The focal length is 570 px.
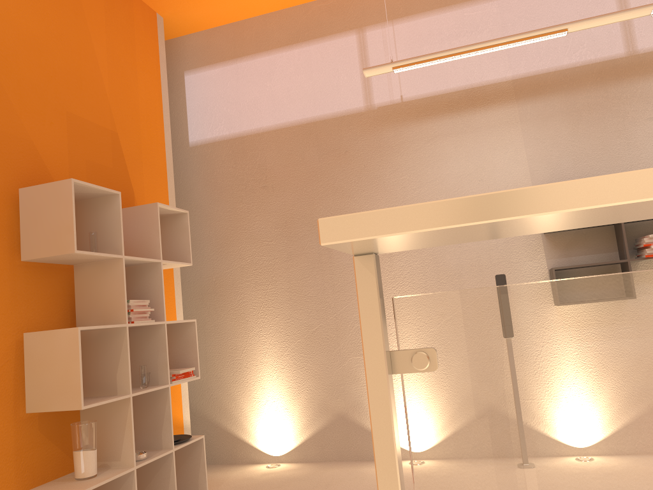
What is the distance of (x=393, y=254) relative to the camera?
14.7ft

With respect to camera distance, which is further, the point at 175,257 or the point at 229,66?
the point at 229,66

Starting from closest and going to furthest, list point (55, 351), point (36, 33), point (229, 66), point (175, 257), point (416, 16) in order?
point (55, 351) → point (36, 33) → point (175, 257) → point (416, 16) → point (229, 66)

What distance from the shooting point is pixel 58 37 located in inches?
143

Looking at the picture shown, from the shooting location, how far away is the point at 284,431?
4.63 meters

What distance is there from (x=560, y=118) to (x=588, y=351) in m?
3.95

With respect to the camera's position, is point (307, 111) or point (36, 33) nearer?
point (36, 33)

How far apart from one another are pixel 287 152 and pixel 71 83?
70.2 inches

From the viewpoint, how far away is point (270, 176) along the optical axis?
4.87 meters

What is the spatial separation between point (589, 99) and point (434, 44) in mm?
1256

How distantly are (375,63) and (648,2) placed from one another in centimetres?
203

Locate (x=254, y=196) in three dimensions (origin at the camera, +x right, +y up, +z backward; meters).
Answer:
(-0.63, 0.42, -4.90)

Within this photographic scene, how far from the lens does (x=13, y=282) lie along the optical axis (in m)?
3.04

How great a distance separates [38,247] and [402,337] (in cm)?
280

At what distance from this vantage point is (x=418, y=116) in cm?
453

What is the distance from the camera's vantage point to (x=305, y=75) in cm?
485

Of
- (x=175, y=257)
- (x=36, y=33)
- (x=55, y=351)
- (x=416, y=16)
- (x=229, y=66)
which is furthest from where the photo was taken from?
(x=229, y=66)

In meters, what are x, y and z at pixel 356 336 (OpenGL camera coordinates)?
(0.24, -0.73, -4.52)

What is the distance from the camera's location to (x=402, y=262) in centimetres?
447

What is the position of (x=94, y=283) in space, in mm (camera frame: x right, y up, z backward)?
(-1383, -230, -3365)

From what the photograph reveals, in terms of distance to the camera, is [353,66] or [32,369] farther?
[353,66]

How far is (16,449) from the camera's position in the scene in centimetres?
292

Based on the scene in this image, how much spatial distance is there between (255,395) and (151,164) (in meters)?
2.06
